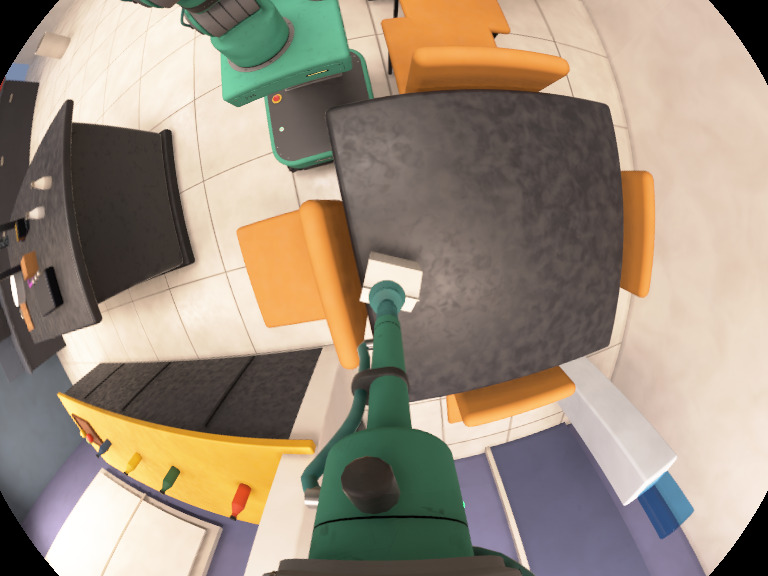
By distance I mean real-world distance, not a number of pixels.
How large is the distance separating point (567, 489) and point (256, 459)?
2234mm

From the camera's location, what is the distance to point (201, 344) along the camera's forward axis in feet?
5.33

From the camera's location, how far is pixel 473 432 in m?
1.89

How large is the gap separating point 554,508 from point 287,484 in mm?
1979

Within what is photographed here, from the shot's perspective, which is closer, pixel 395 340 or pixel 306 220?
pixel 395 340

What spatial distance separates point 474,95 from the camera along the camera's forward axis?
0.50 meters

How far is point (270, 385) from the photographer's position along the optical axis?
4.153 ft

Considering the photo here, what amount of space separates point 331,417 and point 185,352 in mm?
1504

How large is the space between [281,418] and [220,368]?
32.42 inches

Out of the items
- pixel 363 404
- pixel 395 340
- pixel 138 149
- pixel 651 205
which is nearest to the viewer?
pixel 363 404

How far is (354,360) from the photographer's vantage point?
0.64 metres

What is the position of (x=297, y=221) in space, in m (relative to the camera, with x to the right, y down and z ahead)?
(-0.311, -0.239, 0.885)

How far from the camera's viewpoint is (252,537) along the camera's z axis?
1.34m

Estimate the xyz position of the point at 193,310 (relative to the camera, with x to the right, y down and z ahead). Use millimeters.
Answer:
(-1371, 162, 1534)

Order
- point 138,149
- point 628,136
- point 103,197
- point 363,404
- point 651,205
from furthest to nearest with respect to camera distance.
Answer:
point 628,136, point 138,149, point 103,197, point 651,205, point 363,404

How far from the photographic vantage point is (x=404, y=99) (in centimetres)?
51.4

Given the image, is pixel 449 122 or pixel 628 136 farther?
pixel 628 136

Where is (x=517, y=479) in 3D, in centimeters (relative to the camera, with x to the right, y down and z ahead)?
(110.6, 158.7, 156.1)

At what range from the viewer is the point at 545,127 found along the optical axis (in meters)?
0.52

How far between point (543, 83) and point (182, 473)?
2.52 m

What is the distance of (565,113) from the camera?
0.50 meters

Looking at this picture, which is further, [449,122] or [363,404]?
[449,122]

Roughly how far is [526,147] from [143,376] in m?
2.81
